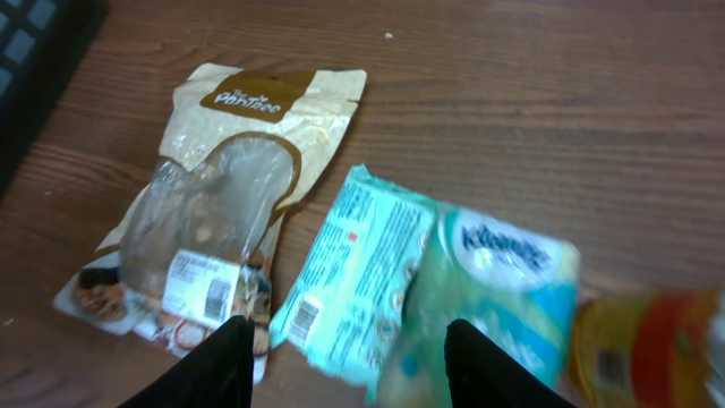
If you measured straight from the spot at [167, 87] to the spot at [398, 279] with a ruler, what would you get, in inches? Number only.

10.6

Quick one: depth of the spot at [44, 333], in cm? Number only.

27.0

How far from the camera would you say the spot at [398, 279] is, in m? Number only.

0.217

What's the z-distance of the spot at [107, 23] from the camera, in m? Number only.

0.371

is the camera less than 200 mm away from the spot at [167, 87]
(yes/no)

No

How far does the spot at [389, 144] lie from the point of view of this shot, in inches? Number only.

10.7

